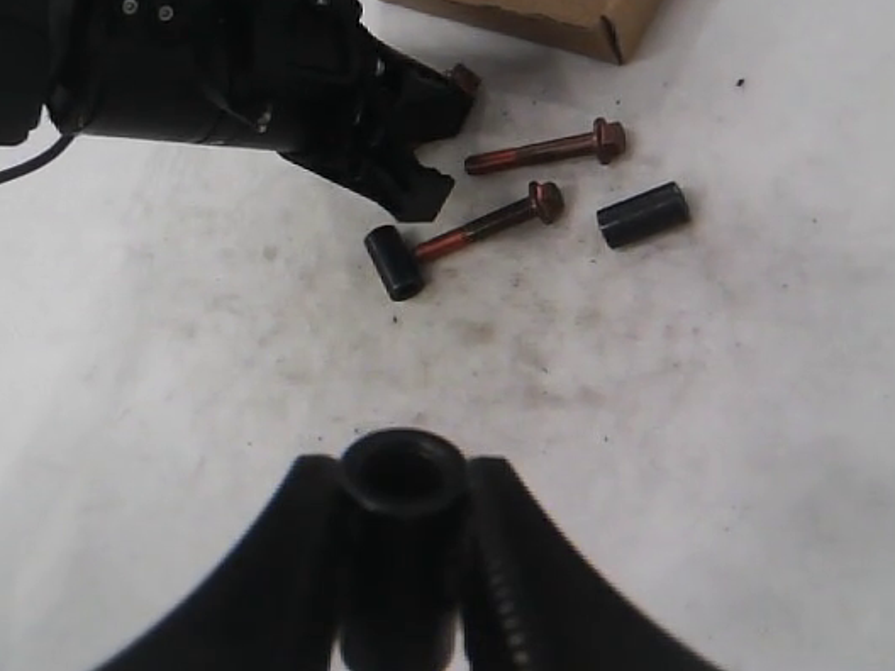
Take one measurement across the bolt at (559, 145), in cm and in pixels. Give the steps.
True size ≈ 6.0 cm
Endpoints: (494, 151), (626, 139)
Size in pixels = √((626 - 494)² + (151 - 139)²) = 133 px
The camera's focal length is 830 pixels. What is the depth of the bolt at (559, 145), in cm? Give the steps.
Distance from the camera = focal length · true size / size in pixels = 830 · 6.0 / 133 = 37.4 cm
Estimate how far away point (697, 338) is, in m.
0.333
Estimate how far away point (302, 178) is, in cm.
44.4
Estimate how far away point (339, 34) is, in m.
0.318
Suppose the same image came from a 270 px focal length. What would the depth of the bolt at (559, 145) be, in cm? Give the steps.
Distance from the camera = focal length · true size / size in pixels = 270 · 6.0 / 133 = 12.2 cm
